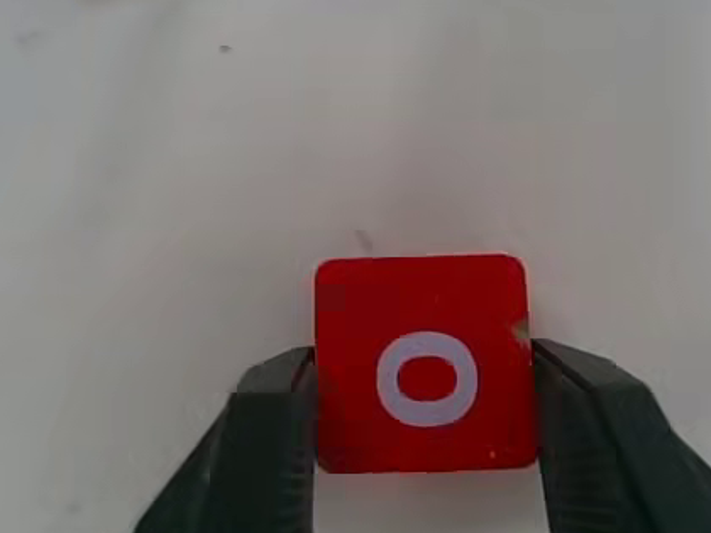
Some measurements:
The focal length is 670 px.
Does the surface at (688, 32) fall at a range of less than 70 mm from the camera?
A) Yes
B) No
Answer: B
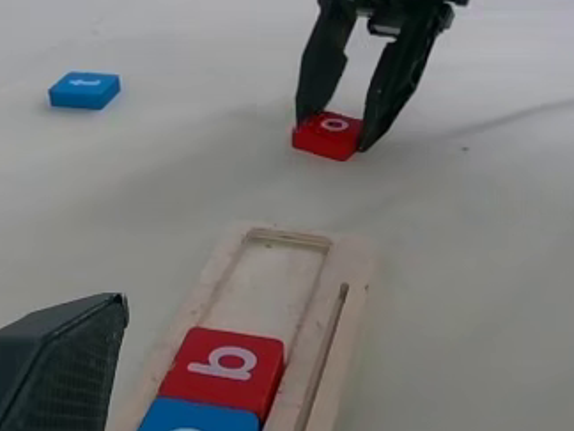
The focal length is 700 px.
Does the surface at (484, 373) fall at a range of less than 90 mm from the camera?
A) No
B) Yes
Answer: A
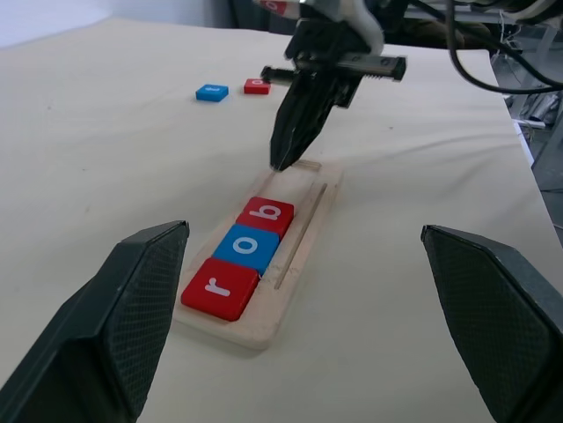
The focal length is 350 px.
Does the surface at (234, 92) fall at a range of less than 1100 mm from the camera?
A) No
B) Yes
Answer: B
